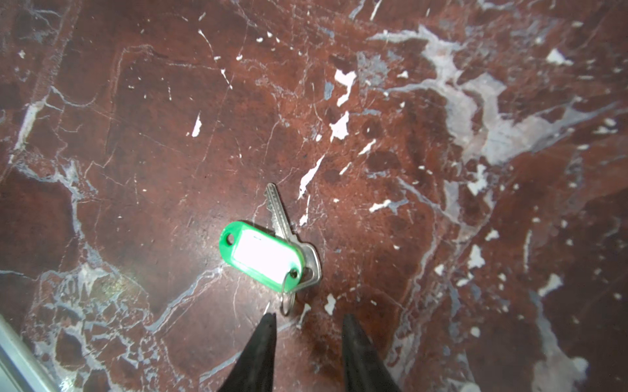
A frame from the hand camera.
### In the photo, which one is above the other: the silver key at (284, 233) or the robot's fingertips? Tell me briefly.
The silver key at (284, 233) appears above the robot's fingertips in the photo.

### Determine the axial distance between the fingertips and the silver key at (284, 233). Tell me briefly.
3.3 cm.

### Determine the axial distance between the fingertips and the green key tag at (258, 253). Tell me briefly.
2.5 cm.

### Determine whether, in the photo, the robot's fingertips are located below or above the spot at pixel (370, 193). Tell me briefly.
In the photo, the robot's fingertips are below the spot at pixel (370, 193).

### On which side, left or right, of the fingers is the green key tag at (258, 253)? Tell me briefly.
The green key tag at (258, 253)? left.

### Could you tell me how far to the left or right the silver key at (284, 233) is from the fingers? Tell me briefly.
Roughly 1.0 cm left.

